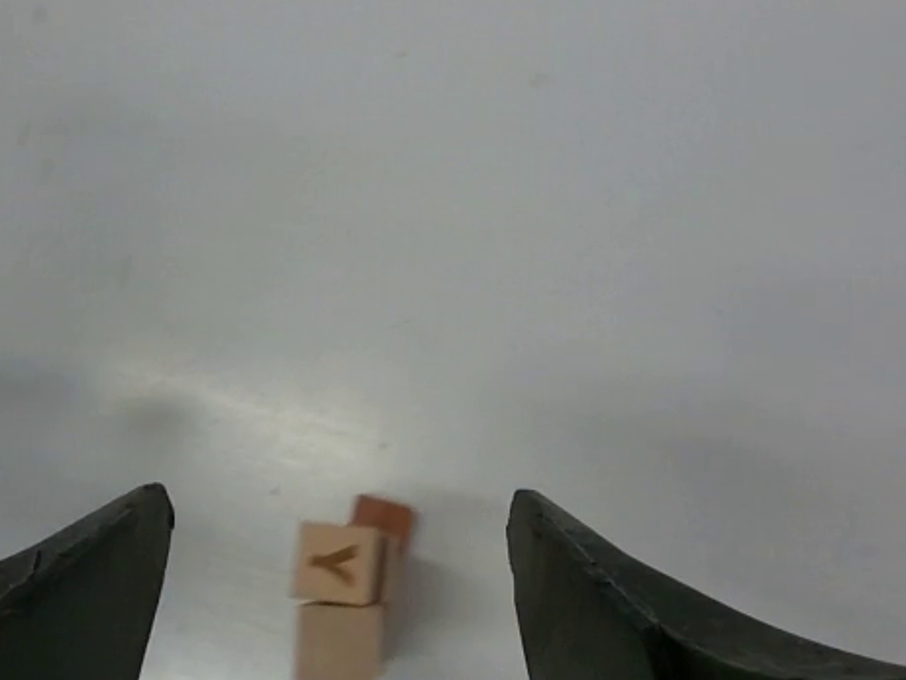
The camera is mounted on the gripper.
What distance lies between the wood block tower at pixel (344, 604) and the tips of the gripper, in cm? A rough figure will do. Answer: 16
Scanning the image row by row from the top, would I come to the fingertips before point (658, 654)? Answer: yes
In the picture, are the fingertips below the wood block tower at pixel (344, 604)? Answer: no
